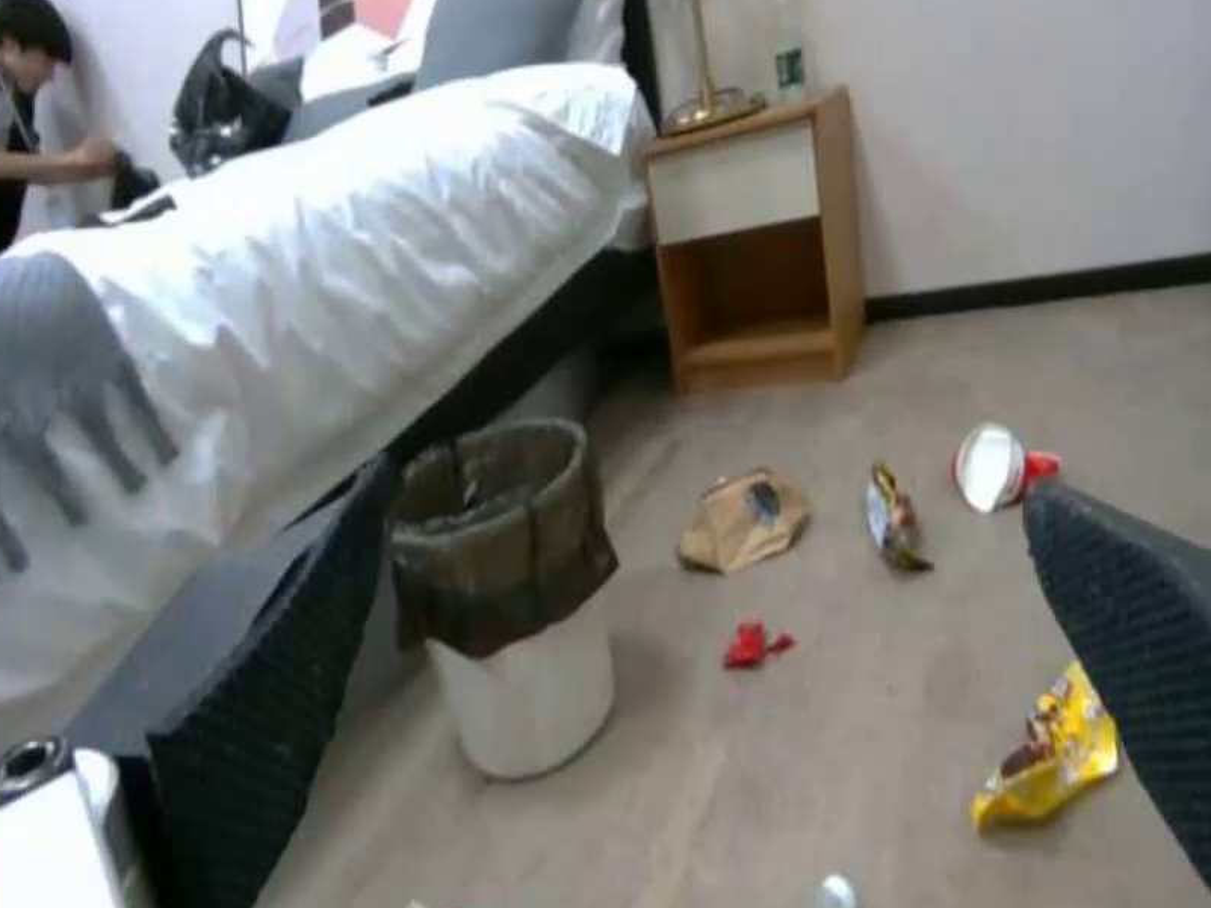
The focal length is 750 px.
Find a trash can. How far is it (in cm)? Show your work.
Position in the image: (502, 552)
Opposite edges: (399, 614), (597, 591)
Span in the image = √((597 − 399)² + (614 − 591)²) = 199 px
Physical span ≈ 21.6 cm
Depth = focal length × physical span / span in the image = 750 × 21.6 / 199 = 81.4 cm
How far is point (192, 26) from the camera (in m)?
2.354
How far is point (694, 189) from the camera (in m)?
1.548
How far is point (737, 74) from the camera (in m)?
1.730
